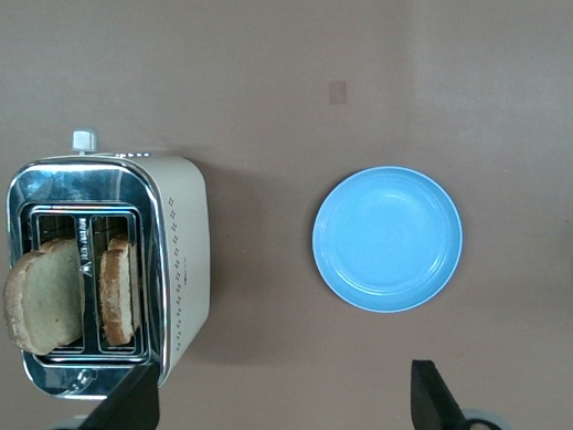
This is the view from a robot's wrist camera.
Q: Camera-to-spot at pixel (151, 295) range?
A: 43.3 centimetres
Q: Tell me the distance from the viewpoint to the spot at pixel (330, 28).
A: 54.8 centimetres
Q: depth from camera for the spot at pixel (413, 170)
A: 54.9 centimetres
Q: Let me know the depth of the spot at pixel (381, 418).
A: 62.7 centimetres
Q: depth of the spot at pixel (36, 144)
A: 60.2 centimetres
